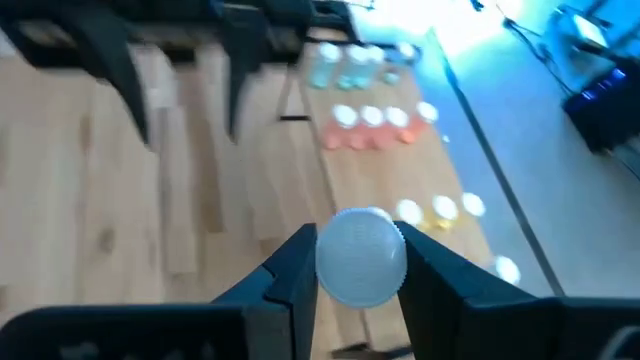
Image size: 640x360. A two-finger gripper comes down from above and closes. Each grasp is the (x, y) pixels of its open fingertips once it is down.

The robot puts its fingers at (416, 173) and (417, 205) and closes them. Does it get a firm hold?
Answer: No

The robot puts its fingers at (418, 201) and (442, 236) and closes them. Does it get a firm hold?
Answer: Yes

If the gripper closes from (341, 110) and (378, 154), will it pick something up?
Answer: Yes

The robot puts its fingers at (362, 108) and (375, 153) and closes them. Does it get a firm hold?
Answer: Yes

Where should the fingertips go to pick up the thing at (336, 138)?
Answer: [[328, 116], [392, 147]]

